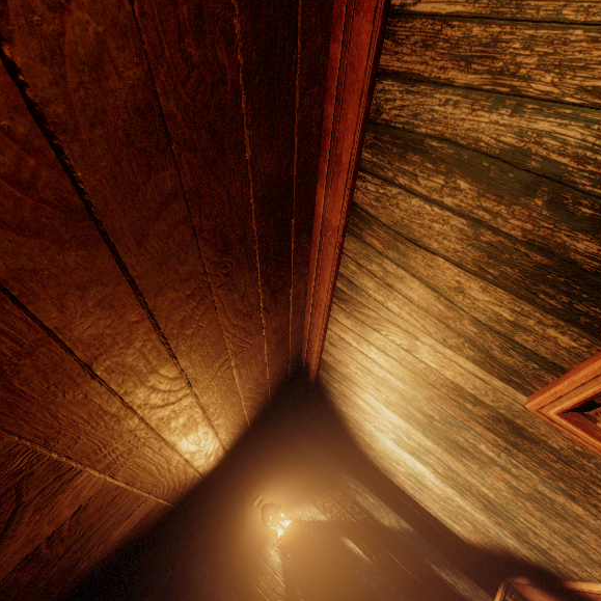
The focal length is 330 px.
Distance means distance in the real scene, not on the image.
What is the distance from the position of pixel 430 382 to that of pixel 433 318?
0.69 m

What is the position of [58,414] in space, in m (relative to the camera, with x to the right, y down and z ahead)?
(-0.99, 0.47, 1.34)

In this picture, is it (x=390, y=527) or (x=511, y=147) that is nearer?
(x=511, y=147)

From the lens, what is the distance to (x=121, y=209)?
3.55 ft

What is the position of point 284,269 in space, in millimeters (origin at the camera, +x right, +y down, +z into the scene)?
(-104, -206, 2213)

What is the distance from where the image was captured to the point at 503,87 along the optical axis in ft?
3.96

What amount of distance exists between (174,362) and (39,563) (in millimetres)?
1355

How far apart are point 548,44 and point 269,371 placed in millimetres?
2707

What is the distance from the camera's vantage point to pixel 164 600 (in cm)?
358

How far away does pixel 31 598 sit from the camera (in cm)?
195

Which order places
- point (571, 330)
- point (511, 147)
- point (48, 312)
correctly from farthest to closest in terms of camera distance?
point (571, 330), point (511, 147), point (48, 312)

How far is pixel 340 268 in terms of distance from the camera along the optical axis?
242 cm

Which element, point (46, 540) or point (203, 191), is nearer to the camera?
point (203, 191)

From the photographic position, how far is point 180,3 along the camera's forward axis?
0.90 meters

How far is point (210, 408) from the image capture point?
248 centimetres

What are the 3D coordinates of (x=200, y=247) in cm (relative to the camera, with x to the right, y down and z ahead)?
(-44, -23, 147)

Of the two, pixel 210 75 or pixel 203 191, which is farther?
pixel 203 191

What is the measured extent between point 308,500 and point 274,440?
0.86m

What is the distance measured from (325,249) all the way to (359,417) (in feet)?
7.69

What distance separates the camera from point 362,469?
446 cm

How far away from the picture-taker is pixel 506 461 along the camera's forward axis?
99.2 inches

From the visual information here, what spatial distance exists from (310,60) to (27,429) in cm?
185

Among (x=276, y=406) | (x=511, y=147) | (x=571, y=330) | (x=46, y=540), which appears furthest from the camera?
(x=276, y=406)
